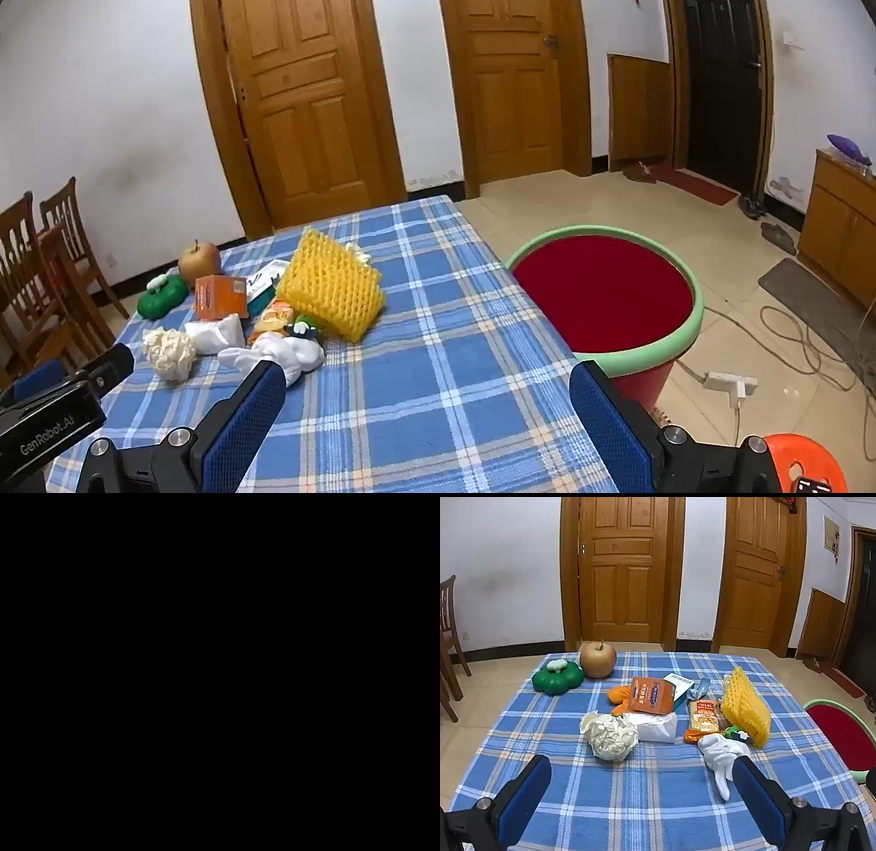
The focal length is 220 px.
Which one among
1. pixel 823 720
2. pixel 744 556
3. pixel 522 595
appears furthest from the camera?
pixel 744 556

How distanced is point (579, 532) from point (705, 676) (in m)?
1.90

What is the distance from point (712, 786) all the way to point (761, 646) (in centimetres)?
248.8

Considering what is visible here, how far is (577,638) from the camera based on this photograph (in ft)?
6.22

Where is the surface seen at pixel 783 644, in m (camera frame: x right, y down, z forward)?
(1.440, -0.361, 2.152)

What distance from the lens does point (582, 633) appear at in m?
2.05

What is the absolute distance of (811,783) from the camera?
20.5 centimetres

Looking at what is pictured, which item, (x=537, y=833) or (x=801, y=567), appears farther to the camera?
(x=801, y=567)

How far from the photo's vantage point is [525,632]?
1663mm

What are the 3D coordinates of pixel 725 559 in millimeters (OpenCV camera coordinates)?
(595, -1014, 1635)

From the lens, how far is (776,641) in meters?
2.25

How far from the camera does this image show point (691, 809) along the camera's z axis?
183 mm

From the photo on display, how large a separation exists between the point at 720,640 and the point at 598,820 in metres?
2.03

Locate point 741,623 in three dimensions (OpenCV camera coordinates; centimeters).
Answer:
(90.6, -56.1, 218.5)

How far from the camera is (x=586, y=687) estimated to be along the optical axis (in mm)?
368

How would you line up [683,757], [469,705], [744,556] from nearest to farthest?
1. [683,757]
2. [469,705]
3. [744,556]

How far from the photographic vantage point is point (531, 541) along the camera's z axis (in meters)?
1.28

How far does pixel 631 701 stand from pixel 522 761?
163 millimetres

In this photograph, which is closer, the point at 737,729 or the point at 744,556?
the point at 737,729

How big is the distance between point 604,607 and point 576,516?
929 mm

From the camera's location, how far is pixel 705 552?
5.204ft

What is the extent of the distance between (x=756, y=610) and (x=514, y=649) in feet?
8.21
